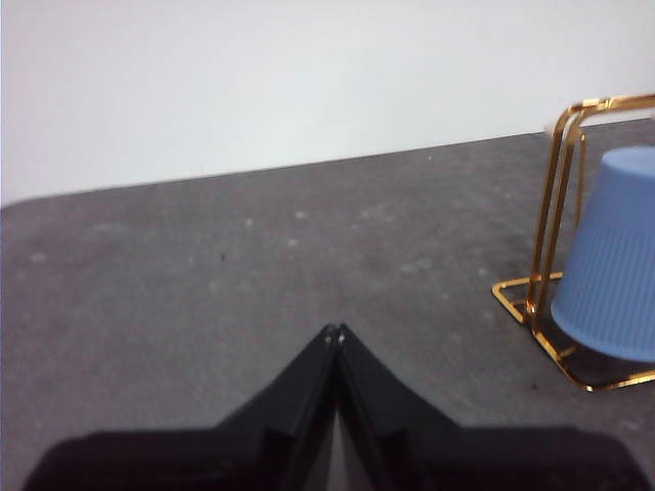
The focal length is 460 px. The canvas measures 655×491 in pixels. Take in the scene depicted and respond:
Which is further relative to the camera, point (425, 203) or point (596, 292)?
point (425, 203)

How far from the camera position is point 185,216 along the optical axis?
0.593 metres

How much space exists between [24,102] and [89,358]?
461mm

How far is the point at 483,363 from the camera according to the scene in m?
0.332

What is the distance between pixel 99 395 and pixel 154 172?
0.454 meters

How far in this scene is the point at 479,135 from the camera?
77.6 cm

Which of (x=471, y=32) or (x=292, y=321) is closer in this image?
(x=292, y=321)

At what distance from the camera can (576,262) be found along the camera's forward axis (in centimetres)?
28.4

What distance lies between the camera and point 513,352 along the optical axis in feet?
1.113

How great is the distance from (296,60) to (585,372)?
0.551 m

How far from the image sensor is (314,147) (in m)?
0.738

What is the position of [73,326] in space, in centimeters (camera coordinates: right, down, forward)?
(-22.8, 7.1, 40.8)

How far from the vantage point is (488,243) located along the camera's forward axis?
47.4 centimetres

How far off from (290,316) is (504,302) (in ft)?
0.589

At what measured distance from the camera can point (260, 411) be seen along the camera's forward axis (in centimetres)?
8.4

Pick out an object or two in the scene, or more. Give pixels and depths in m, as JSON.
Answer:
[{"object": "rack", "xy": [553, 235], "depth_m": 0.314}]

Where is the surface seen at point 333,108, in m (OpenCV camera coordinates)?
(-0.003, -0.211, 0.714)

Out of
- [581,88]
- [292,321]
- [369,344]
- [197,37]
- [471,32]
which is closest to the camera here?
[369,344]
